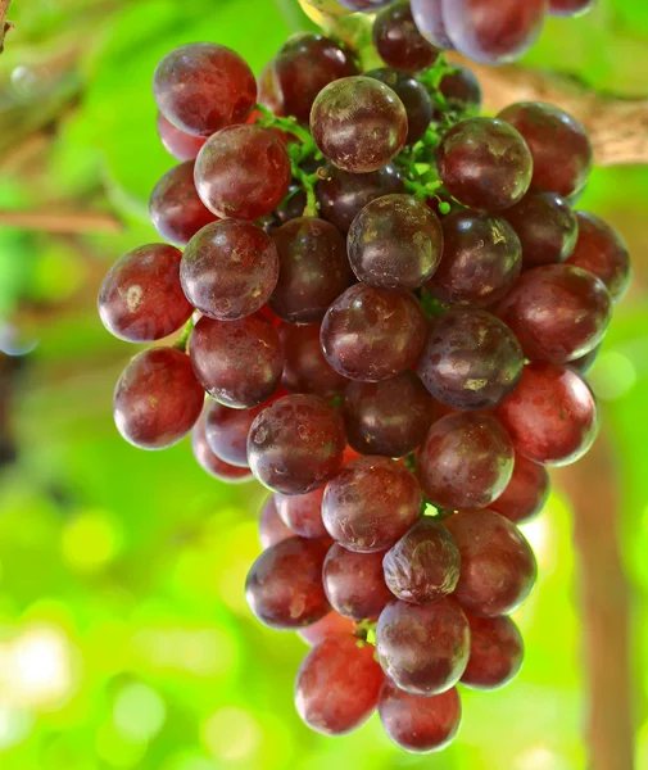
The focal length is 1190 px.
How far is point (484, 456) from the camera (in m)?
0.246
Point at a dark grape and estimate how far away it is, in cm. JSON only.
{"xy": [557, 312], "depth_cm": 25.0}
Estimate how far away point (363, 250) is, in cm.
23.6
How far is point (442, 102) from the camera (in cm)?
27.9
